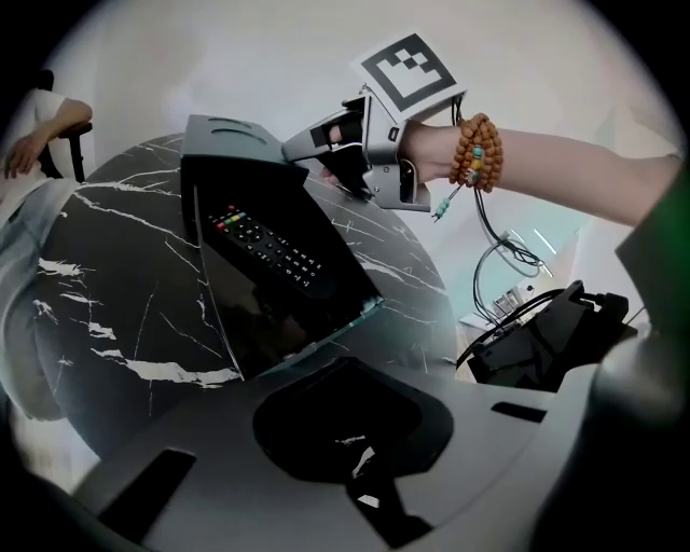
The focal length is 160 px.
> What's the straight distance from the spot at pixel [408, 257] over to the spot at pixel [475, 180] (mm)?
Roughly 261mm.
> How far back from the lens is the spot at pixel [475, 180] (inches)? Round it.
Roughly 5in.
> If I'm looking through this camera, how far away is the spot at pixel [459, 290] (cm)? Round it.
Roughly 123cm.
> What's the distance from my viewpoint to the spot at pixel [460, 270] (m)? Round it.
Roughly 1.05m.
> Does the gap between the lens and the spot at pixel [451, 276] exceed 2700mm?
No.
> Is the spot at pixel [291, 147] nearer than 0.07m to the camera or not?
No.
